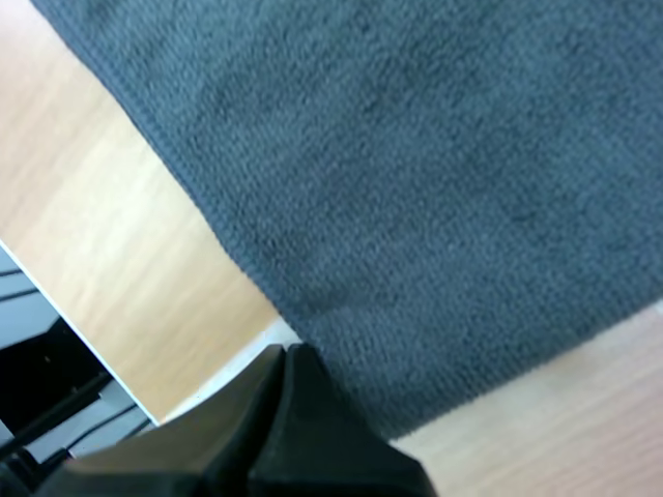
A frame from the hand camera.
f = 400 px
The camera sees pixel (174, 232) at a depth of 12.3 centimeters.
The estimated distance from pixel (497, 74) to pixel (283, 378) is 8.7 centimeters.
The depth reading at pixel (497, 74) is 9.2 centimeters.
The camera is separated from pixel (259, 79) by 10.4 centimeters.
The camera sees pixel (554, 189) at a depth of 9.4 centimeters.
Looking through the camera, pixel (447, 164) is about 9.7 centimeters away.
